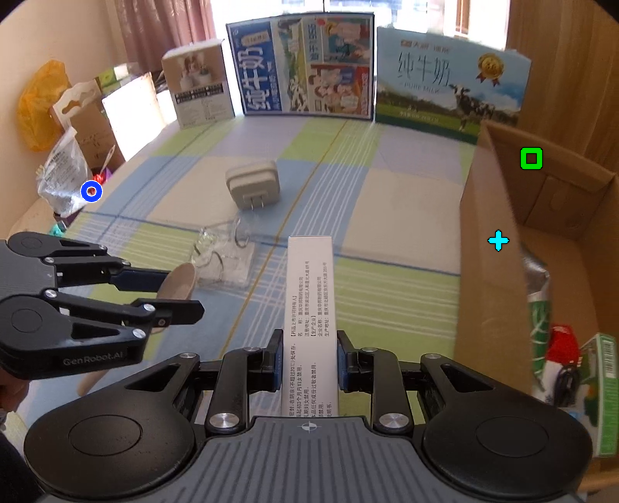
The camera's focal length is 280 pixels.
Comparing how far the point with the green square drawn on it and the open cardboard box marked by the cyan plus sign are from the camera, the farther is the point with the green square drawn on it.
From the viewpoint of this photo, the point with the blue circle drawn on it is 891 millimetres away.
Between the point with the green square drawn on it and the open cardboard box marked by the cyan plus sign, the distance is 173 millimetres.
